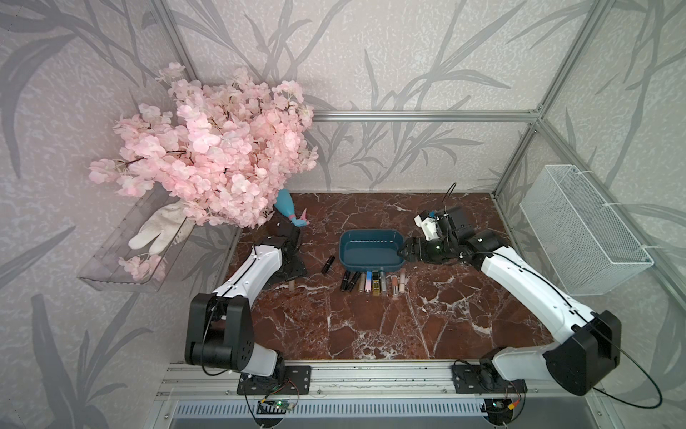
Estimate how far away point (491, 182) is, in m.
1.235
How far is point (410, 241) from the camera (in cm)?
70.6
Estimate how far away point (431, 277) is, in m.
0.965
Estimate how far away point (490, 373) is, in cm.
65.1
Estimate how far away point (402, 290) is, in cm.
91.8
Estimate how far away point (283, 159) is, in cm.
69.0
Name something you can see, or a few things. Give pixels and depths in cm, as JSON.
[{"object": "pink clear lip gloss", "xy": [394, 279], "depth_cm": 94.4}, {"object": "gold black lipstick tube", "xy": [376, 274], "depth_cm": 94.6}, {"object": "beige slim lipstick tube", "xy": [362, 276], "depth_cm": 94.9}, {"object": "blue pink lipstick tube", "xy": [368, 276], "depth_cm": 94.3}, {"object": "pale pink lipstick tube", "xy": [402, 271], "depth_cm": 96.6}, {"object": "silver grey lipstick tube", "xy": [382, 276], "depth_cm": 94.5}]
